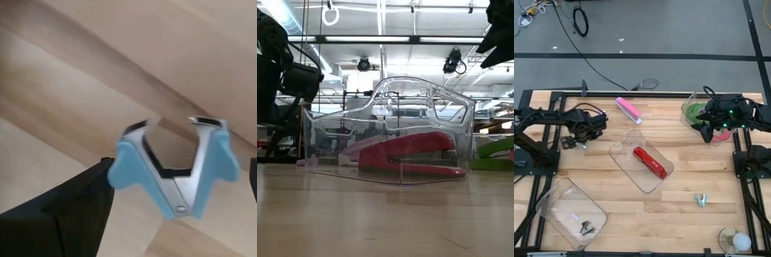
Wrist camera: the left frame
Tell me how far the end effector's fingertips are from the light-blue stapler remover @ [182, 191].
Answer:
approximately 11 millimeters
